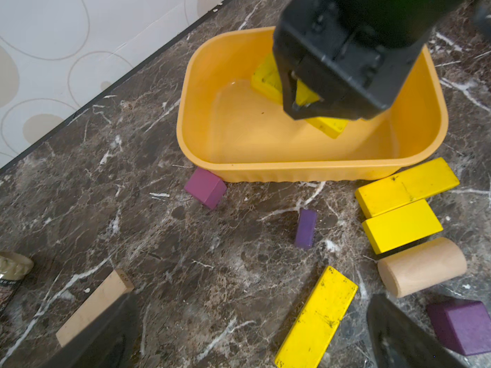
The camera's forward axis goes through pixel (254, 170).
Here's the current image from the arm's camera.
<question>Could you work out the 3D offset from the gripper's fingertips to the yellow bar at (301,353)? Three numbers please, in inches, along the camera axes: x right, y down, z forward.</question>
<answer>1.6, 3.6, 3.9</answer>
